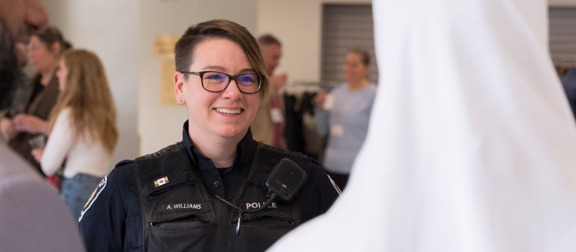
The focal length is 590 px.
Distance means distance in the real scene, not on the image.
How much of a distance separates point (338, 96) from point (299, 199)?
3142 mm

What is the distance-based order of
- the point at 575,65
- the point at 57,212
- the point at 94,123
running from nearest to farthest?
the point at 57,212 → the point at 94,123 → the point at 575,65

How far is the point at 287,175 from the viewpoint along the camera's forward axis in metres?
1.66

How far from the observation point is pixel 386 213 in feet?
2.89

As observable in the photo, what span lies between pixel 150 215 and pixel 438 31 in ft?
3.26

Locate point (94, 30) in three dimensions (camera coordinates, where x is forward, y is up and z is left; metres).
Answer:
(3.99, 0.65, 1.31)

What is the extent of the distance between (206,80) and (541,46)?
0.98 meters

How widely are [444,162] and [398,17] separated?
0.23 meters

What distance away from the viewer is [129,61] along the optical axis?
12.0 ft

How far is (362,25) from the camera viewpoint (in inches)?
313

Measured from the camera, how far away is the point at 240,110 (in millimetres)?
1697

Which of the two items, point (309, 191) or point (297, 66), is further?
point (297, 66)

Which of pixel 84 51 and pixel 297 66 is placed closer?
pixel 84 51

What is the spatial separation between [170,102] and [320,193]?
1.21 meters

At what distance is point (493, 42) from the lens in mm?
888

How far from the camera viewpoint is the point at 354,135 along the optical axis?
14.7 feet

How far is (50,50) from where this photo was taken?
3.73m

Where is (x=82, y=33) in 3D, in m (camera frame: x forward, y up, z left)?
(4.03, 0.63, 1.41)

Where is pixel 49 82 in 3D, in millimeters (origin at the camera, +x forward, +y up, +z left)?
(3678, 274, 1488)

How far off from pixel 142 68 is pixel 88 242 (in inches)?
61.5

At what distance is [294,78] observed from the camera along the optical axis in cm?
781

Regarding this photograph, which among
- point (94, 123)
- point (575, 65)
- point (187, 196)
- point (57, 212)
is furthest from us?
point (575, 65)

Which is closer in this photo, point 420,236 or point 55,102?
point 420,236
